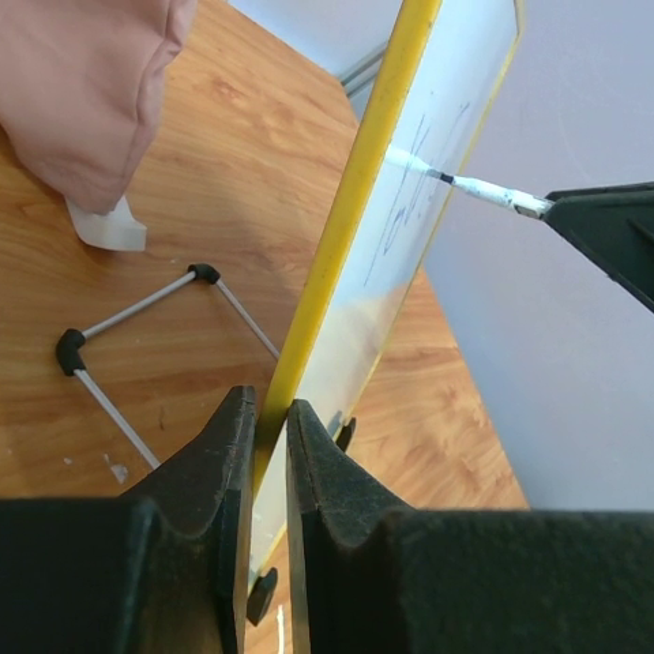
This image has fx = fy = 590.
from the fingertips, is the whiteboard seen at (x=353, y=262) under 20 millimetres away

no

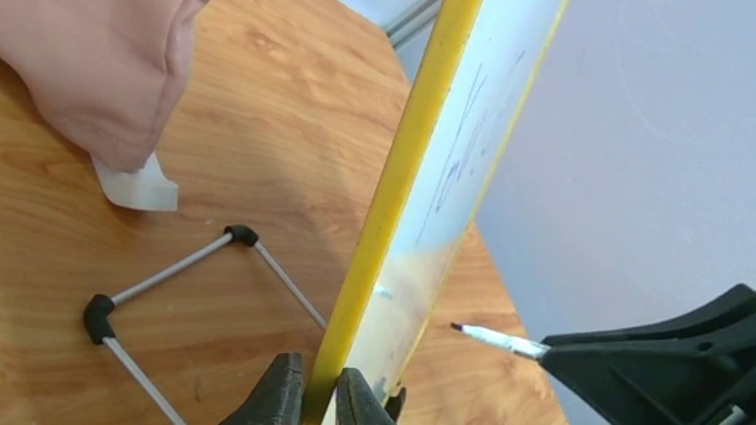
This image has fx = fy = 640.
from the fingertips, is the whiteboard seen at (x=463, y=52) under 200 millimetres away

yes

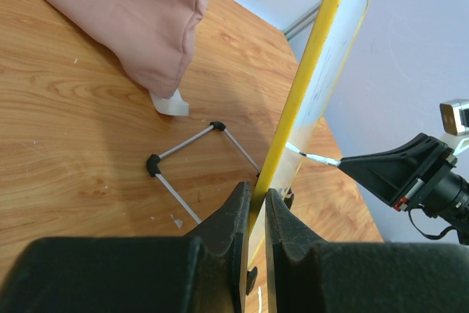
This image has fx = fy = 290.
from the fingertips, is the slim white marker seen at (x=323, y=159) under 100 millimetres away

no

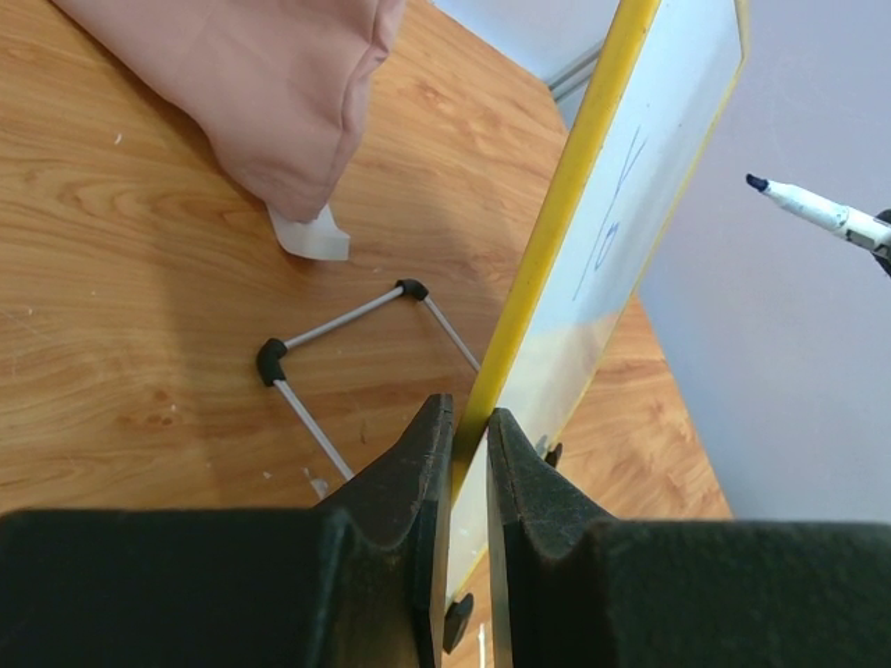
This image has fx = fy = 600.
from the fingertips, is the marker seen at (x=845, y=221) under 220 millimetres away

yes

